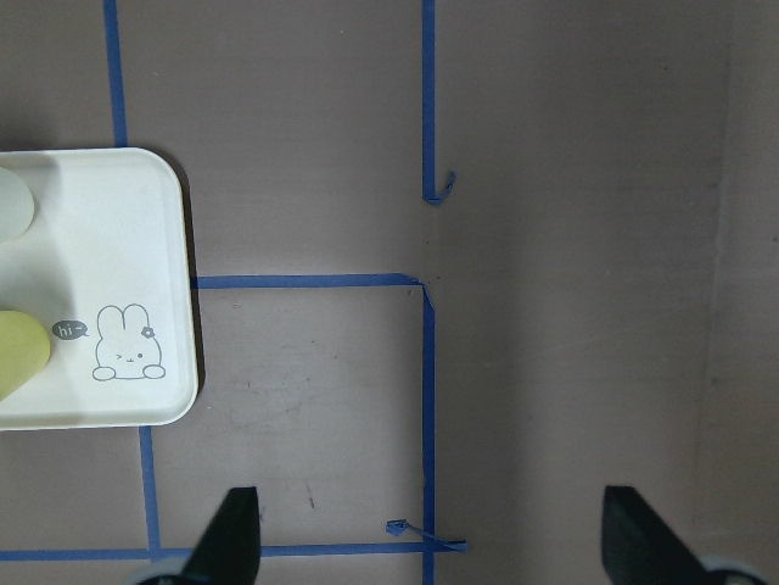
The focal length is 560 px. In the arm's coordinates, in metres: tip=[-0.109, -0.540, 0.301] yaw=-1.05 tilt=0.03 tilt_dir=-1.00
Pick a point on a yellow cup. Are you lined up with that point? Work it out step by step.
Yellow cup: at (26, 346)
Spot straight below the gripper: (398, 322)
Offset right in the image ≈ -0.282 m
Offset up in the image ≈ -0.004 m
Image right, in the arm's axes = (cos(yaw), sin(yaw)) = (cos(-1.05), sin(-1.05)) = (0.498, -0.867)
Image up, in the arm's axes = (-sin(yaw), cos(yaw)) = (0.867, 0.498)
Move = offset right × image right + offset up × image up = -0.282 × (0.498, -0.867) + (-0.004) × (0.867, 0.498) = (-0.144, 0.243) m
Target = tip + move = (-0.109, -0.540) + (-0.144, 0.243) = (-0.253, -0.297) m
Length of the move = √((-0.144)² + 0.243²) = 0.282 m
Lined up (within 0.02 m)? 0.282 ≥ 0.02, so no
